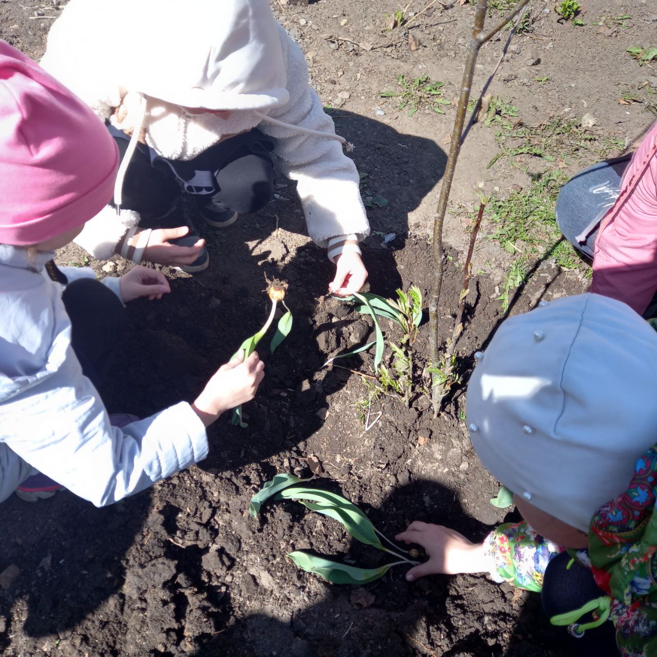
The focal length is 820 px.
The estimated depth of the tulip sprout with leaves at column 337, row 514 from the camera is 3.8 ft.
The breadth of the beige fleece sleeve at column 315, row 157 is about 0.3 ft.
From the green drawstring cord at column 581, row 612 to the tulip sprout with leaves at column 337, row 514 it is 1.2 ft.
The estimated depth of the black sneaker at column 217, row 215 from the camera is 4.9 ft.
